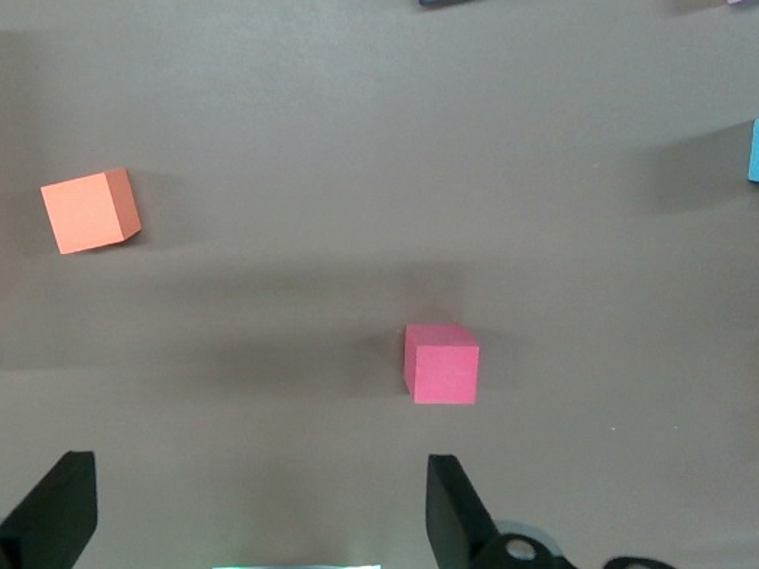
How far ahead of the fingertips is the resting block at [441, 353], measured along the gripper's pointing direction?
349 mm

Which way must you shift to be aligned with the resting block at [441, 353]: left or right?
right

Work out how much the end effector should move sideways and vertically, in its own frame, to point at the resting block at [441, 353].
141 mm right / 59 mm down

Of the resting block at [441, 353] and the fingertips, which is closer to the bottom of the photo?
the fingertips

